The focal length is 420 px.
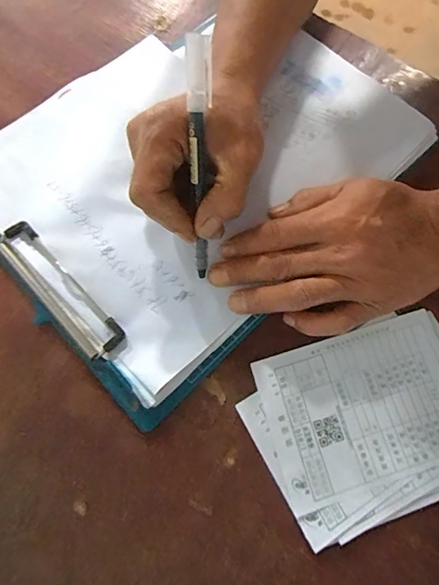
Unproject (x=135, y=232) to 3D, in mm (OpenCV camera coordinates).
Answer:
(-61, -46, 309)

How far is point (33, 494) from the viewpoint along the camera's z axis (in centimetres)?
28.2

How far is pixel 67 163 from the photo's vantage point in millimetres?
323

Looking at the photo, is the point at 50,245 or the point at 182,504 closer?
the point at 182,504

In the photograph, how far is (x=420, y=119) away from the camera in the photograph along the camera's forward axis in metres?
0.312

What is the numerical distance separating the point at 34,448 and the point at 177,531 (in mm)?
104

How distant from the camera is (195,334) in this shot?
0.947 ft

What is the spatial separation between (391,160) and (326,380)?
0.177 meters

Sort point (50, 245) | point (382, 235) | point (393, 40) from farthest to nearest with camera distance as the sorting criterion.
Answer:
point (393, 40) > point (50, 245) > point (382, 235)

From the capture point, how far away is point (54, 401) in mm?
294

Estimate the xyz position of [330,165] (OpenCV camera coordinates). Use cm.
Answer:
(8.8, -10.1, 31.2)

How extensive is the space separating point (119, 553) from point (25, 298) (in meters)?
0.174

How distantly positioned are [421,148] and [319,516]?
0.270 m

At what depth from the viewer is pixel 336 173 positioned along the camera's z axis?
0.310 m

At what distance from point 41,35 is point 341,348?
375 millimetres

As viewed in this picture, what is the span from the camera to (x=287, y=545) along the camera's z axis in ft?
0.858

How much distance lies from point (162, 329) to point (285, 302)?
0.087 metres

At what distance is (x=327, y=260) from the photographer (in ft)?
0.845

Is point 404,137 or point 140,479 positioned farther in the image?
point 404,137

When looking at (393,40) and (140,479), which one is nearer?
(140,479)

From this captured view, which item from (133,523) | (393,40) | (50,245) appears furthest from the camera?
(393,40)

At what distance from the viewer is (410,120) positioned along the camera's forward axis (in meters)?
0.314

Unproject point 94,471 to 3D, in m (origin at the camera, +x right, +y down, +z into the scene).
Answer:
(-0.076, 0.110, 0.283)
